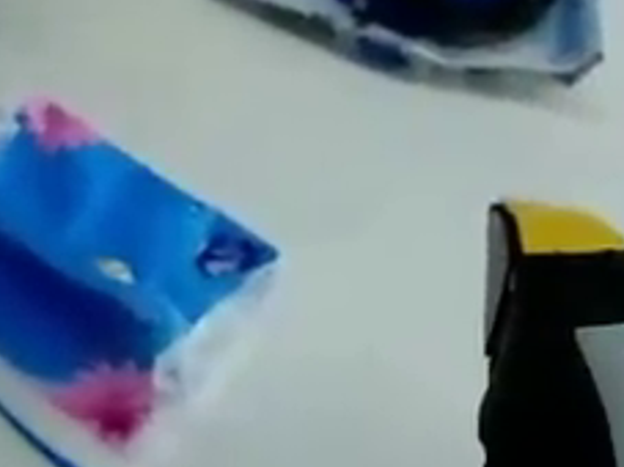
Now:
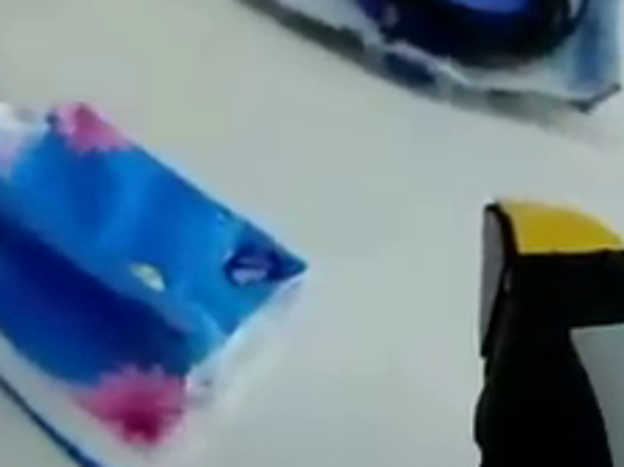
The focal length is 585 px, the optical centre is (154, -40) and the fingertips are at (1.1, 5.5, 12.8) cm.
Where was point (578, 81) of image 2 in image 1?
[560, 53]
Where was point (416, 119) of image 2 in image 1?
[390, 101]
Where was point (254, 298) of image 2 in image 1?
[225, 287]
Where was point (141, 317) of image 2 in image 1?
[110, 310]
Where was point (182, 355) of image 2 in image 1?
[147, 346]
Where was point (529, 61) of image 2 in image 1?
[508, 38]
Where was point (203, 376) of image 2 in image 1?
[168, 367]
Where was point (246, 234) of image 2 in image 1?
[218, 225]
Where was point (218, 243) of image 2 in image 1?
[191, 235]
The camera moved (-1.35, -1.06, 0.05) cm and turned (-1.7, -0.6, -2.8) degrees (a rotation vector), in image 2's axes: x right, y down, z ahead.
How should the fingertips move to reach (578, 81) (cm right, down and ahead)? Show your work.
In image 1: (560, 53)
Lens distortion: too large to triangulate
Depth by eye ≈ 20.6 cm
Right of the camera ≈ 18.9 cm
Down from the camera ≈ 5.4 cm
Offset = (right, down, depth) - fingertips = (18.9, 5.4, 20.6) - (1.1, 5.5, 12.8) = (17.8, -0.1, 7.8) cm
Between the fingers? no
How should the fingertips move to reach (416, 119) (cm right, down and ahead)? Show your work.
In image 1: (390, 101)
Lens distortion: too large to triangulate
Depth by eye ≈ 22.9 cm
Right of the camera ≈ 11.4 cm
Down from the camera ≈ 6.9 cm
Offset = (right, down, depth) - fingertips = (11.4, 6.9, 22.9) - (1.1, 5.5, 12.8) = (10.3, 1.4, 10.1) cm
Between the fingers? no
